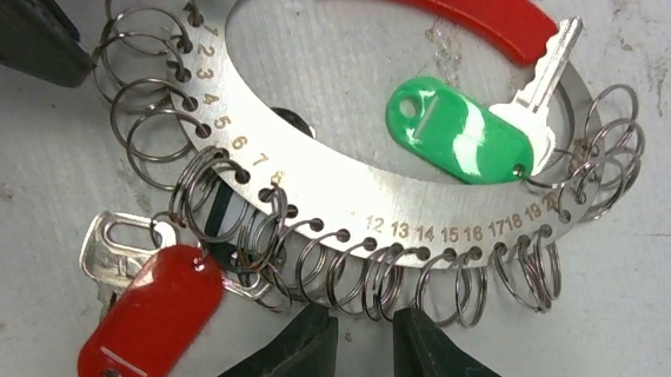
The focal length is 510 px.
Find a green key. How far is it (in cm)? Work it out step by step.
Location: (440, 124)
Edges: (391, 95), (523, 174)
Apparent size = sqrt((523 - 391)^2 + (174 - 95)^2) = 154 px
Real size ≈ 4.8 cm
Depth = focal length * real size / apparent size = 510 * 4.8 / 154 = 15.9 cm
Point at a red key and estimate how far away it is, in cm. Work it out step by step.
Location: (153, 324)
Edges: (117, 300), (184, 352)
Apparent size = sqrt((184 - 117)^2 + (352 - 300)^2) = 85 px
Real size ≈ 2.3 cm
Depth = focal length * real size / apparent size = 510 * 2.3 / 85 = 13.8 cm
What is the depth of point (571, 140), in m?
0.17
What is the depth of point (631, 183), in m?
0.17
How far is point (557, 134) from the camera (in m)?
0.17
